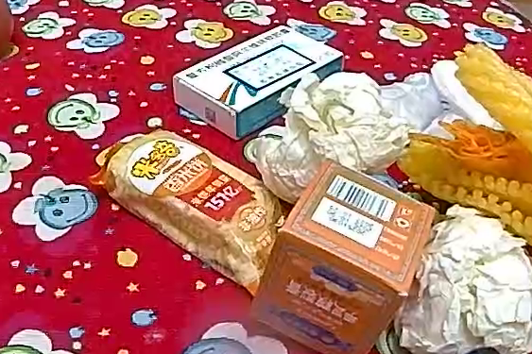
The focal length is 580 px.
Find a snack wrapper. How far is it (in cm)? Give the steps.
Location: (171, 182)
Edge pixels: (169, 237), (220, 159)
Size in pixels = sqrt((220 - 169)^2 + (237 - 159)^2) = 93 px
True size: about 4.1 cm
Depth = focal length * true size / size in pixels = 580 * 4.1 / 93 = 25.6 cm
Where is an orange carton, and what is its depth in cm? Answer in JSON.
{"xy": [344, 263], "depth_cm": 17.0}
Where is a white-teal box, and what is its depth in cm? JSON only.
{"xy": [239, 88], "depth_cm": 30.0}
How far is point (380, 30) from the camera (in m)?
0.403
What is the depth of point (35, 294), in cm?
22.4
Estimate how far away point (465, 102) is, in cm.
26.7
